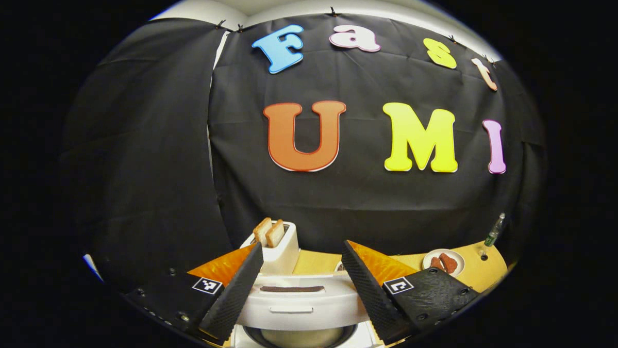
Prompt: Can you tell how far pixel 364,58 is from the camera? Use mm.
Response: 488 mm

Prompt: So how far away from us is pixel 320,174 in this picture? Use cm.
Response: 60.2 cm

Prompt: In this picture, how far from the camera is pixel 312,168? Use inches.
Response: 23.8 in

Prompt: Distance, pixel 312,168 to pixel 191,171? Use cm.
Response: 49.3 cm

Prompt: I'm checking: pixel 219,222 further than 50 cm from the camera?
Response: Yes

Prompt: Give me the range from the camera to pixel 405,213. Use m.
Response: 0.561 m

